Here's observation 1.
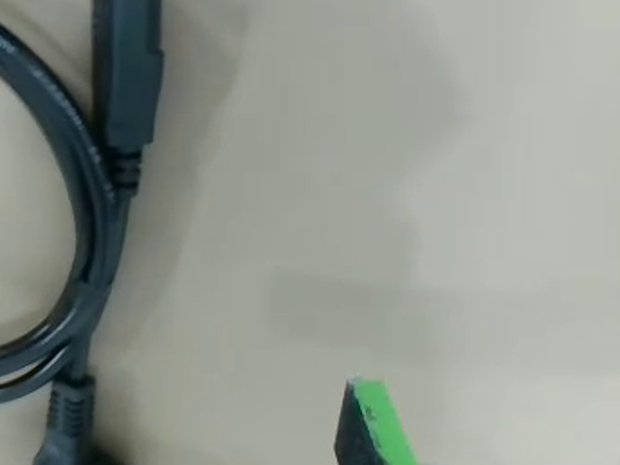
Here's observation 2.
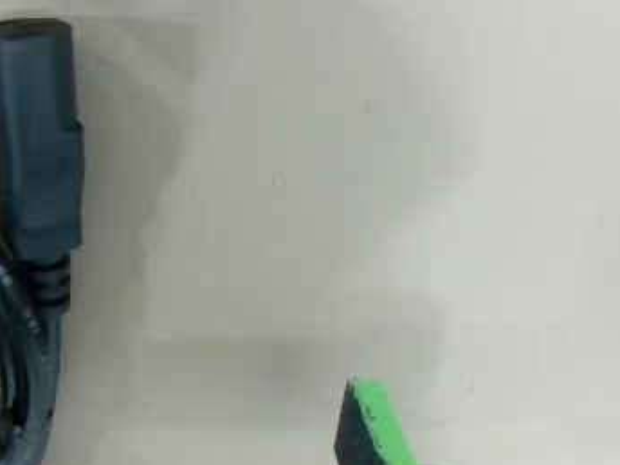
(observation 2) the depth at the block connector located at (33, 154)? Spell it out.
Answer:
Eleven centimetres
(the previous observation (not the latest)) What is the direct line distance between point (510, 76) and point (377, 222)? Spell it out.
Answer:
Six centimetres
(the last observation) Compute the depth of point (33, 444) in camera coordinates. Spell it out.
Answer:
Fourteen centimetres
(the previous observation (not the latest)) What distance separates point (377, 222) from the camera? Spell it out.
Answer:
Twenty-one centimetres
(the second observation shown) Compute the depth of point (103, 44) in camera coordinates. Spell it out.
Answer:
Twelve centimetres
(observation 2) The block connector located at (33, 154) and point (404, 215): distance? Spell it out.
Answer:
Eight centimetres
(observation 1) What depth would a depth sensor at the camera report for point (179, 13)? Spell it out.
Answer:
Seventeen centimetres
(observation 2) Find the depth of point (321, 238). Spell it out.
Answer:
Fifteen centimetres
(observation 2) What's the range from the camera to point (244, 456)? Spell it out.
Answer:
Seventeen centimetres
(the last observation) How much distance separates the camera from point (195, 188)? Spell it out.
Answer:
Fourteen centimetres
